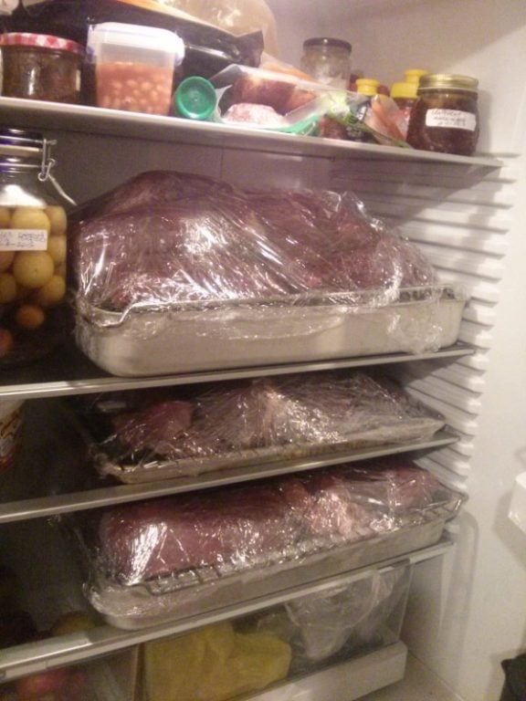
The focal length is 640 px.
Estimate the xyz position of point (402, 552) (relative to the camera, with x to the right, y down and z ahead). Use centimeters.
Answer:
(27, 39, 122)

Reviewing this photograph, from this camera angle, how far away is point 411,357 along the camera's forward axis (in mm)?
1113

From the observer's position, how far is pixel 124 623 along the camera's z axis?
3.04 ft

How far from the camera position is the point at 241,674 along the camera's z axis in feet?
3.63

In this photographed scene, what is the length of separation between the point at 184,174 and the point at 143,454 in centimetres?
47

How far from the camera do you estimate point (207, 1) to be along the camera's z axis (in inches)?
40.1

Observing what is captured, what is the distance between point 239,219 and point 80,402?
418 millimetres

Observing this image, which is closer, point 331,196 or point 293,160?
point 331,196

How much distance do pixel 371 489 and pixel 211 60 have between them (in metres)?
0.78

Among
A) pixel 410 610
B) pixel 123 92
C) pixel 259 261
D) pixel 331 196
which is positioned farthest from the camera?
pixel 410 610

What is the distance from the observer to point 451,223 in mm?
1234

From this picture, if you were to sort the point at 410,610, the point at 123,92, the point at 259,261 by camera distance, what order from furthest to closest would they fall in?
the point at 410,610 > the point at 259,261 > the point at 123,92

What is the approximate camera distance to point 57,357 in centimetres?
99

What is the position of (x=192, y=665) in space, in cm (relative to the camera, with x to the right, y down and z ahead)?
(-12, 53, 106)

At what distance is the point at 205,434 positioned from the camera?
39.4 inches

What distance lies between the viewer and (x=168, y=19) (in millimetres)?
891

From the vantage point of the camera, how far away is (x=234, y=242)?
0.99m

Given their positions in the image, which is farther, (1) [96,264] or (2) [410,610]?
(2) [410,610]

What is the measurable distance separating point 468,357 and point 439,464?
0.80ft

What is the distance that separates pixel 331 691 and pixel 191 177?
0.99 meters

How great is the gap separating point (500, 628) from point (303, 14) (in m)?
1.30

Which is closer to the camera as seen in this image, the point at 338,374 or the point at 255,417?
the point at 255,417

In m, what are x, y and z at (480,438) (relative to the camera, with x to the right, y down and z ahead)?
(0.42, 0.17, 1.24)
